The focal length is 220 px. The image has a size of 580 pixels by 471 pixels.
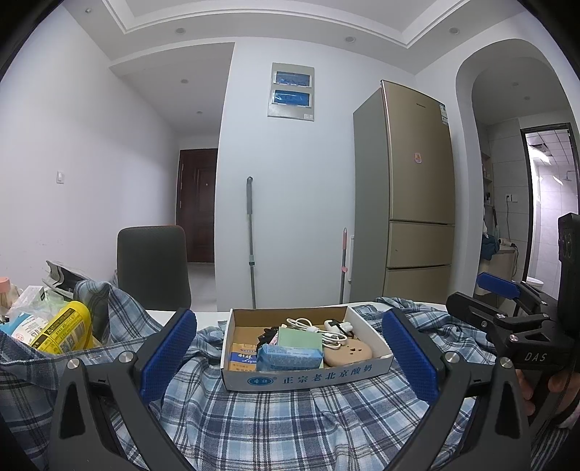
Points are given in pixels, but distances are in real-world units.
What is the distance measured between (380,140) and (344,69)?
90.3 cm

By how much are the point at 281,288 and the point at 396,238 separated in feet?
2.710

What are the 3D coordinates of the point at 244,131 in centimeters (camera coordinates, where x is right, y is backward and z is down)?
(-30.3, -135.1, -76.6)

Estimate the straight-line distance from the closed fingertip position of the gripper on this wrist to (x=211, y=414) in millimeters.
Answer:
198

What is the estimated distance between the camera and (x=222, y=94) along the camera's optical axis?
7.270ft

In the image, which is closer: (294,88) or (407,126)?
(407,126)

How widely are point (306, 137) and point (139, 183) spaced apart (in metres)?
2.246

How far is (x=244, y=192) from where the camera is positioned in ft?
4.617

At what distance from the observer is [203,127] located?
327.6cm

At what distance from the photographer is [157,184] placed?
2.882 m

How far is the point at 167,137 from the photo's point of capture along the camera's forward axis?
2.973 meters

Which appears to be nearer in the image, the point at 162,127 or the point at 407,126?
the point at 407,126

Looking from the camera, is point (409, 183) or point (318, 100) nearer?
point (409, 183)

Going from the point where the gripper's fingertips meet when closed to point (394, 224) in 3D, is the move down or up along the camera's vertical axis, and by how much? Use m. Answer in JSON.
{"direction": "up", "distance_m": 0.139}

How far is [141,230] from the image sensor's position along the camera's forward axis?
83.1 cm

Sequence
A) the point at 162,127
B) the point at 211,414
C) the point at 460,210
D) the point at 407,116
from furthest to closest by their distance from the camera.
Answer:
the point at 162,127, the point at 460,210, the point at 407,116, the point at 211,414

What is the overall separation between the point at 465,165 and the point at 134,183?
132.19 inches

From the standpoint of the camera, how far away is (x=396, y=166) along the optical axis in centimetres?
100.8

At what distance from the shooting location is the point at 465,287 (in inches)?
50.50

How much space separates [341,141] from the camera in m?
1.447

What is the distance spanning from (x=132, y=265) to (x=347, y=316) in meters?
0.923

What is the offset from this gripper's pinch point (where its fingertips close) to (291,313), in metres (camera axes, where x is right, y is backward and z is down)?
(0.005, -0.296, 0.100)

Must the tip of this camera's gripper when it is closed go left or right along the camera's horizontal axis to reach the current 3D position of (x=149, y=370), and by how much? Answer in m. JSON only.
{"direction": "left", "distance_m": 0.054}

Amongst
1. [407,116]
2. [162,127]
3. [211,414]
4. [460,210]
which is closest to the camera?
[211,414]

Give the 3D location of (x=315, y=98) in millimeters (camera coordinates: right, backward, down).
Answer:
(190, -1375, -1079)

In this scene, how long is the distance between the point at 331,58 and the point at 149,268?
1967 millimetres

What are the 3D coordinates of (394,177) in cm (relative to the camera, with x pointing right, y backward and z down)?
(53.4, -101.6, -34.6)
